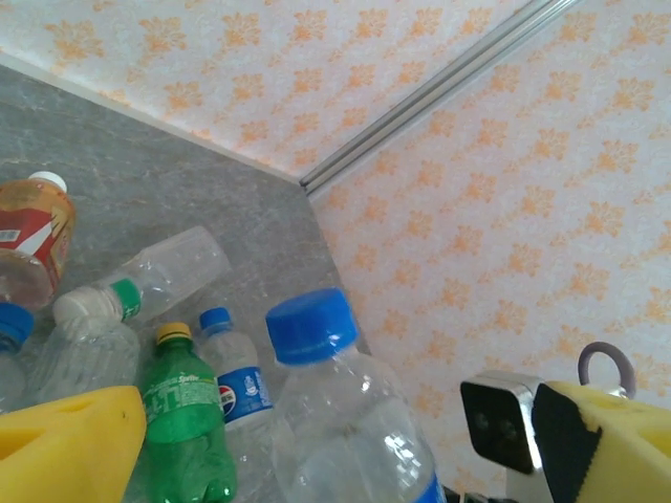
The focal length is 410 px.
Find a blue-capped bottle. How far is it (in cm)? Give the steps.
Position in the image: (348, 439)
Endpoints: (273, 426), (399, 391)
Span in the image = sqrt((399 - 273)^2 + (426 - 391)^2) = 131 px
True span: about 4.4 cm
Distance from the camera = focal length * true span / span in the image = 410 * 4.4 / 131 = 13.8 cm
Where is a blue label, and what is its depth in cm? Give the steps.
Position in the image: (243, 392)
Endpoints: (234, 370), (249, 413)
Span in the image = sqrt((249 - 234)^2 + (413 - 370)^2) = 46 px
True span: about 4.0 cm
Distance from the camera = focal length * true span / span in the image = 410 * 4.0 / 46 = 35.7 cm
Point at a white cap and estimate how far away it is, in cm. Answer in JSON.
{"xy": [45, 175], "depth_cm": 34.8}
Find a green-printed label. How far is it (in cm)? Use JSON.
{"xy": [185, 390], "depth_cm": 32.2}
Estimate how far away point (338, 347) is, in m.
0.137
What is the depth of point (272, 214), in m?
0.673
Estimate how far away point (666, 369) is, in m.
0.537
